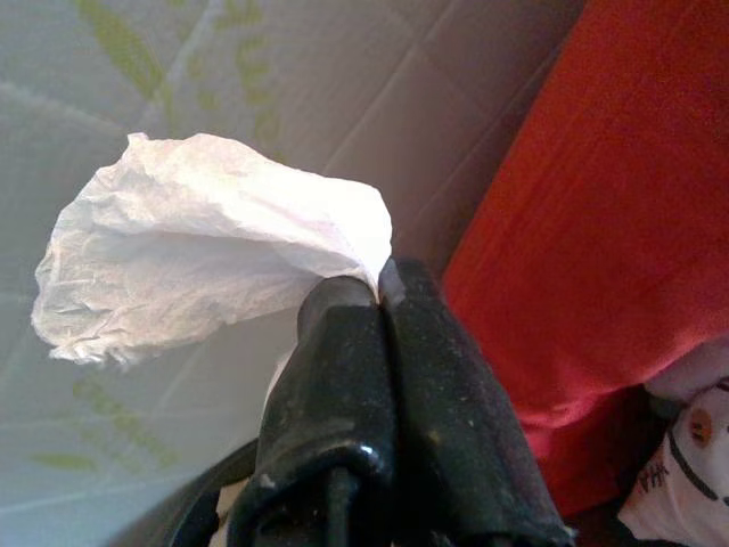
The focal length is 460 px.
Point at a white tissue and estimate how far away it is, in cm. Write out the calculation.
Pixel: (194, 236)
Opposite edges: (170, 140), (227, 323)
Apparent size = sqrt((227 - 170)**2 + (323 - 140)**2) = 192 px
Actual size ~ 4.3 cm
Distance from the camera = focal length * actual size / apparent size = 460 * 4.3 / 192 = 10.3 cm
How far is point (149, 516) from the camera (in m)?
0.487
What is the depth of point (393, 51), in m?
0.225
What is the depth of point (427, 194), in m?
0.316
